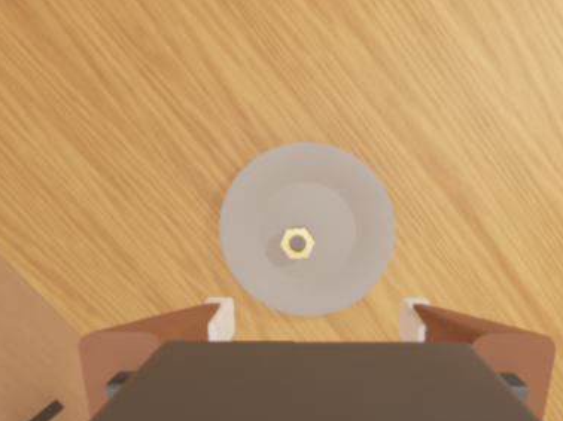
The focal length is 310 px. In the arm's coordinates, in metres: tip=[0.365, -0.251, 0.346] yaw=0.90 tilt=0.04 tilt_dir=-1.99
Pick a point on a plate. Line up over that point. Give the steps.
Plate: at (329, 214)
Going straight down, the gripper lands at: (325, 217)
Gap right in the picture ≈ 0.005 m
Gap up in the picture ≈ 0.004 m
Picture right, in the arm's axes = (cos(yaw), sin(yaw)) = (cos(0.90), sin(0.90)) = (0.622, 0.783)
Picture up, in the arm's axes = (-sin(yaw), cos(yaw)) = (-0.783, 0.622)
Move = gap right · picture right + gap up · picture up = 0.005 · (0.622, 0.783) + 0.004 · (-0.783, 0.622) = (0.000, 0.006) m
Target = tip + move = (0.365, -0.251) + (0.000, 0.006) = (0.365, -0.245) m
Distance to move = √(0.000² + 0.006²) = 0.006 m
Lined up before moving (within 0.02 m)? 0.006 < 0.02, so yes
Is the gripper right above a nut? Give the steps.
Nut: at (295, 250)
Going straight down, the gripper lands at: (325, 217)
Gap right in the picture ≈ -0.041 m
Gap up in the picture ≈ -0.043 m
Picture right, in the arm's axes = (cos(yaw), sin(yaw)) = (cos(0.90), sin(0.90)) = (0.622, 0.783)
Picture up, in the arm's axes = (-sin(yaw), cos(yaw)) = (-0.783, 0.622)
Move = gap right · picture right + gap up · picture up = -0.041 · (0.622, 0.783) + (-0.043) · (-0.783, 0.622) = (0.008, -0.059) m
Target = tip + move = (0.365, -0.251) + (0.008, -0.059) = (0.373, -0.310) m
Distance to move = √(0.008² + (-0.059)²) = 0.060 m
Lined up (within 0.02 m)? 0.060 ≥ 0.02, so no
